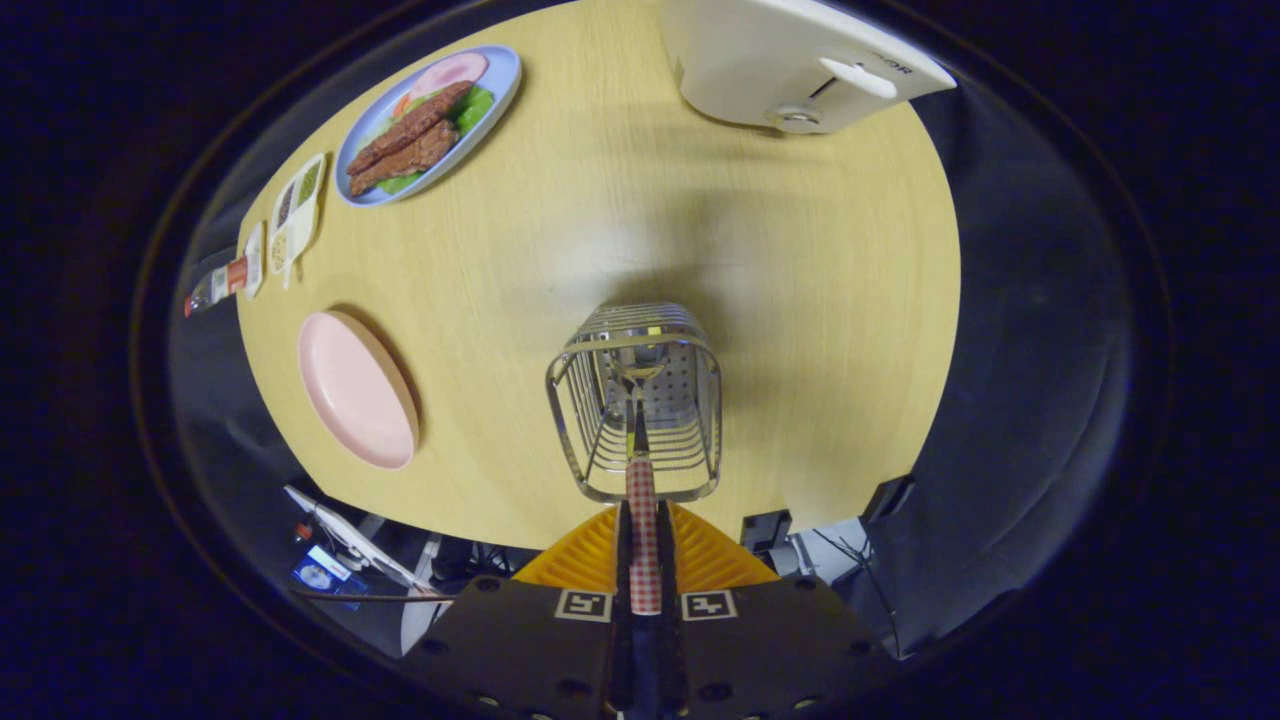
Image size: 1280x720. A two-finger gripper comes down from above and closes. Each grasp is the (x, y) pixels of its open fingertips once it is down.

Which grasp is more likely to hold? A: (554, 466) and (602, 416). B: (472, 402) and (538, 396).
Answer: A

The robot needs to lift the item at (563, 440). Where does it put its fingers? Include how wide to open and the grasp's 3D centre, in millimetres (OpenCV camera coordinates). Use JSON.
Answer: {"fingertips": [[542, 396], [595, 384]], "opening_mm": 35, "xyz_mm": [-48, 17, 184]}

